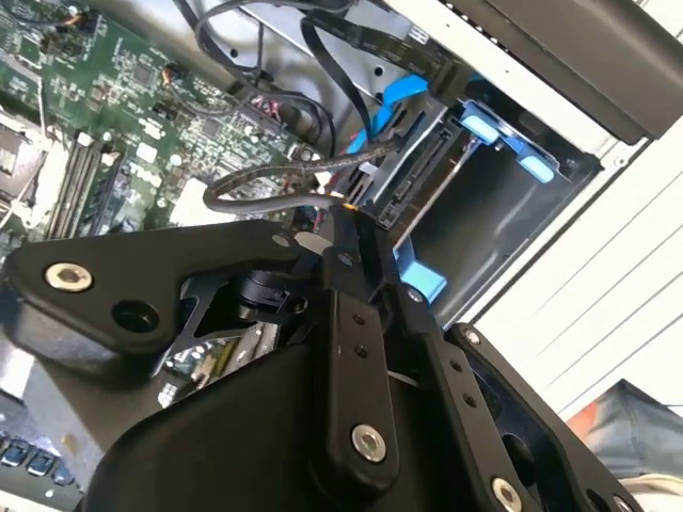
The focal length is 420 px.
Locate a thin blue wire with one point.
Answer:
(396, 95)

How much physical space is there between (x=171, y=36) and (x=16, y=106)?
132mm

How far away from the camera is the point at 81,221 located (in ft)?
1.105

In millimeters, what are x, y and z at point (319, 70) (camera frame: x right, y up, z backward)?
(-15, 133, -307)

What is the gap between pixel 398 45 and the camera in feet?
0.448

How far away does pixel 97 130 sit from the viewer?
324 mm

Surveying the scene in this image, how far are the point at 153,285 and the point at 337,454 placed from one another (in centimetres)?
4.6

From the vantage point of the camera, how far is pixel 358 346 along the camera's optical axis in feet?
0.284

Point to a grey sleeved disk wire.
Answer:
(267, 202)

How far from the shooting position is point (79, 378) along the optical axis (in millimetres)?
68

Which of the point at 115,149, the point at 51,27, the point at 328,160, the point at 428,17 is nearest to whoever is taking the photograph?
the point at 428,17

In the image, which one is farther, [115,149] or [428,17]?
[115,149]

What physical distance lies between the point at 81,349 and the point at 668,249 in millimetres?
443

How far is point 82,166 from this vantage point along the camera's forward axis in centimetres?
32.2

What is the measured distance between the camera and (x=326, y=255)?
12.1 cm

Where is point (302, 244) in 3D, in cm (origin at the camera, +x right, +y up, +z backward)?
(-1.1, 0.3, -12.1)

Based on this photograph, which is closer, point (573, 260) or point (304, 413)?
point (304, 413)

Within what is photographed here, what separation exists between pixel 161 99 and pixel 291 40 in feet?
0.470

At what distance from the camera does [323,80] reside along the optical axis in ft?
1.015
